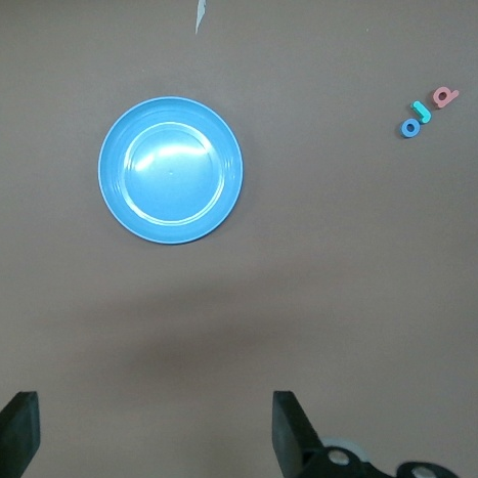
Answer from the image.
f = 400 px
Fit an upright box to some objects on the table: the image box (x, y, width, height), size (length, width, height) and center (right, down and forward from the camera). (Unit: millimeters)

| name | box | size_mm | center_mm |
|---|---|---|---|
| blue plate | [98, 97, 145, 147] | [193, 193, 17] | [-94, -93, 548] |

